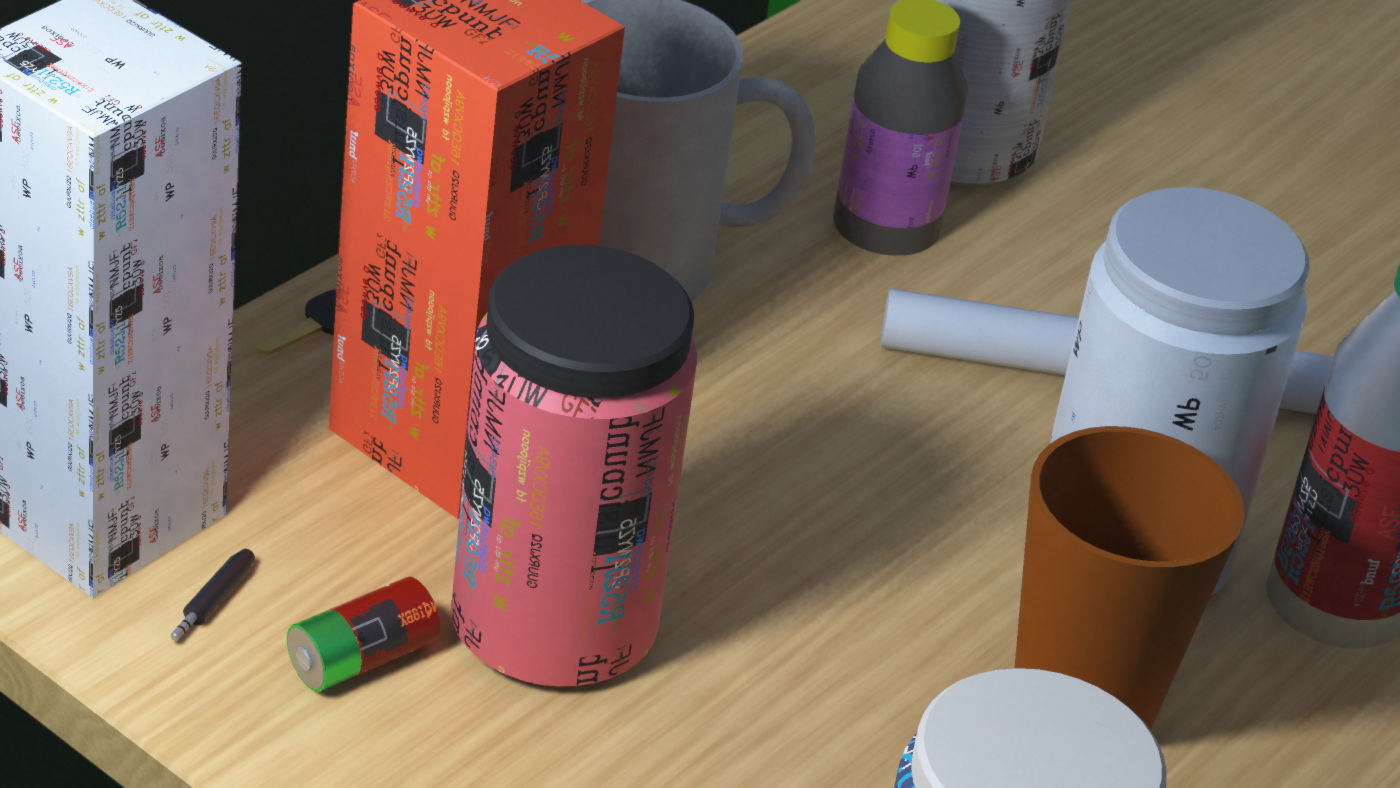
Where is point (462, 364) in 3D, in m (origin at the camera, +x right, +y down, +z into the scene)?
(-0.088, -0.011, 1.234)

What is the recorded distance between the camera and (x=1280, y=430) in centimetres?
138.2

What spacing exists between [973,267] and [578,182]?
278 mm

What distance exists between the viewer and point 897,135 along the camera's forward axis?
140.8 centimetres

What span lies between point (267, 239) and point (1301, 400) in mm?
723

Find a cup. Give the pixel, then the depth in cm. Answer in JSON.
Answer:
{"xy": [1106, 594], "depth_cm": 115.7}

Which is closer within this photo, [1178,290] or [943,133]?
[1178,290]

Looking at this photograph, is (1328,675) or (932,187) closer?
(1328,675)

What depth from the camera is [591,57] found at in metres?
1.189

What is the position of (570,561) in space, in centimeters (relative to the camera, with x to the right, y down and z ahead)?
(-4.6, 5.9, 116.6)

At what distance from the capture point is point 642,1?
1384 millimetres

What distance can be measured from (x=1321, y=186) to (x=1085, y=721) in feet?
1.723

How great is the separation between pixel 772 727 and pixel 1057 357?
24.9cm

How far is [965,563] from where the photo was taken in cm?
129.3

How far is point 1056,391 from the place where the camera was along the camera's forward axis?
1.385 meters

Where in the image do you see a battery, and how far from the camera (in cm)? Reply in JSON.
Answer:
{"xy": [363, 633], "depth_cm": 118.9}

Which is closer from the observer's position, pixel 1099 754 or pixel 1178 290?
pixel 1099 754

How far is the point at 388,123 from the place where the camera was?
1203 mm

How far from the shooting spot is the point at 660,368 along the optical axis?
3.703 ft
